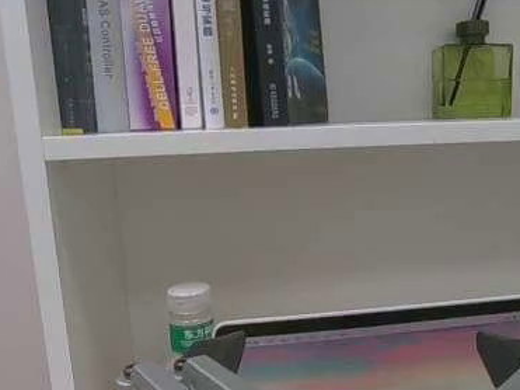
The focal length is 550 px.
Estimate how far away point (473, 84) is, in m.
0.680
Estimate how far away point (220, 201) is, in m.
0.690
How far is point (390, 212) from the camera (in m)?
0.730
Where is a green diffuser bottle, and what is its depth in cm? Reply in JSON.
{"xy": [470, 69], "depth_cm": 67.6}
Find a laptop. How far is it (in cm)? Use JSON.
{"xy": [405, 350], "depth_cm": 41.9}
